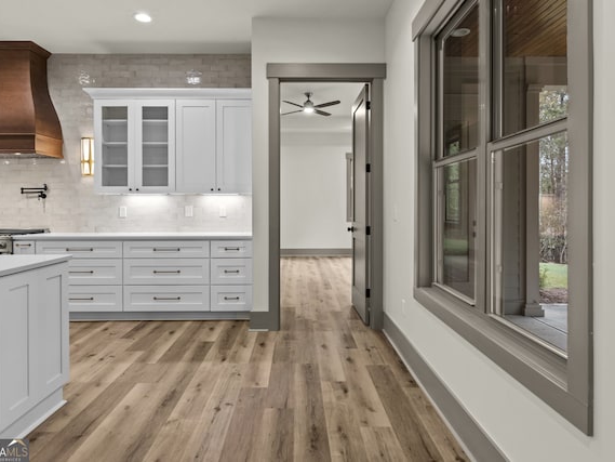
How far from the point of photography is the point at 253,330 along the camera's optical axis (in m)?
4.13

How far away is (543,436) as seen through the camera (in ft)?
4.81

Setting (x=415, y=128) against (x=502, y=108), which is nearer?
(x=502, y=108)

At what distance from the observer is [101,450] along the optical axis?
81.0 inches

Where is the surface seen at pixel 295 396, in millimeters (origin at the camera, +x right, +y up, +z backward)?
(-70, -973, -2683)

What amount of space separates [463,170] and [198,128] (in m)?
2.98

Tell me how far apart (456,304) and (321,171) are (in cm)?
822

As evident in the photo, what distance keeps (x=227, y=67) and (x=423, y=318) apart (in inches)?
141

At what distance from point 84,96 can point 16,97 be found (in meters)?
0.67

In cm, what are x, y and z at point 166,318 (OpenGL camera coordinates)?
(-141, -88, -457)

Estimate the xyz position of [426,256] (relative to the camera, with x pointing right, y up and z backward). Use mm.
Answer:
(743, -162, -2852)

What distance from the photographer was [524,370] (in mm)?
1548

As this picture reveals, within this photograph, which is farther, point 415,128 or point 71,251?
point 71,251

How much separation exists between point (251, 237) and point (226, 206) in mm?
815

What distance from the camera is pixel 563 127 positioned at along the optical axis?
1484mm

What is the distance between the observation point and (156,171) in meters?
4.75

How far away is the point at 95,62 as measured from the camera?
198 inches

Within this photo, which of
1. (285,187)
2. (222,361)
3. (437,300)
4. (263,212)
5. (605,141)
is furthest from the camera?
(285,187)

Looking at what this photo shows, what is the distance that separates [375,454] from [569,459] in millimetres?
903

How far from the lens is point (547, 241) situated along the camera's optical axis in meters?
1.76

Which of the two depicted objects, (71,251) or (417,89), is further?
(71,251)

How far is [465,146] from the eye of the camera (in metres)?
2.56

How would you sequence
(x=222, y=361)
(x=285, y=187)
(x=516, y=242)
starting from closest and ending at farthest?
1. (x=516, y=242)
2. (x=222, y=361)
3. (x=285, y=187)
